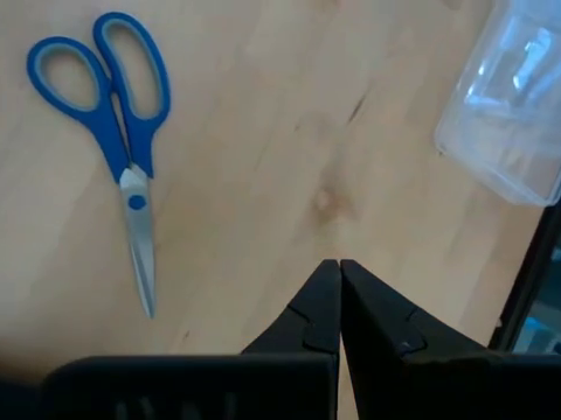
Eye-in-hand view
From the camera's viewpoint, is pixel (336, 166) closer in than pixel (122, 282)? no
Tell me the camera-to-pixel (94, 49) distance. The camera is 23.9 centimeters from pixel (94, 49).
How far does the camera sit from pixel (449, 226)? It's about 33.5 centimeters away.
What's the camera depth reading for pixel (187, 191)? Pixel (187, 191) sits about 26.2 centimeters away.
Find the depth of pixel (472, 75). It's about 33.0 centimeters away.
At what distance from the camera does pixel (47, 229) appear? The depth is 23.9 centimeters.
